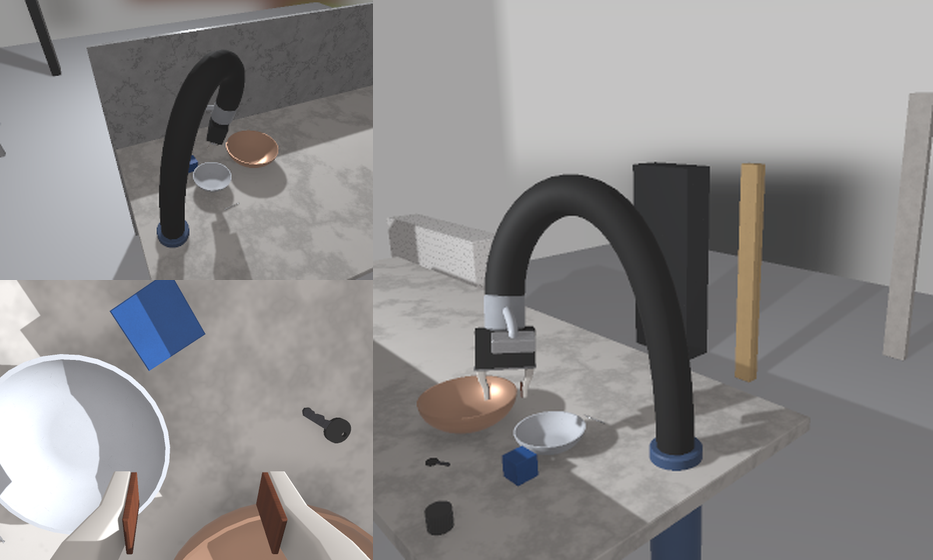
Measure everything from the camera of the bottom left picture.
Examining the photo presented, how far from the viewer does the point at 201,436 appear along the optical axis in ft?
0.75

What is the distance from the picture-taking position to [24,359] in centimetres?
19.8

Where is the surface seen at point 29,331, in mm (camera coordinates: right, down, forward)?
(-105, -60, 194)

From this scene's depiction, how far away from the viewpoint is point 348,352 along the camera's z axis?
8.77 inches

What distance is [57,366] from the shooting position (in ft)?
0.59

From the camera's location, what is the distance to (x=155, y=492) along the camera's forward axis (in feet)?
0.66

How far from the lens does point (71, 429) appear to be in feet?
0.69

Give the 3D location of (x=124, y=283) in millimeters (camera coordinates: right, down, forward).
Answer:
(-41, -90, 193)

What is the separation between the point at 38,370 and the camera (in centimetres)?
17.9

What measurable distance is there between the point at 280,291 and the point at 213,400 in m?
0.09

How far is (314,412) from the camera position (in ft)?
0.75

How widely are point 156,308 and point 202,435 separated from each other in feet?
0.34

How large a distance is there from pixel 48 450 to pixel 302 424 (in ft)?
0.64

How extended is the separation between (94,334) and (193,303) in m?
0.07

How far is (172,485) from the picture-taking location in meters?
0.24

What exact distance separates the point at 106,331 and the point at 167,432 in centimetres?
8.1

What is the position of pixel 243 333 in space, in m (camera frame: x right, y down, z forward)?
(0.040, -0.061, 0.210)
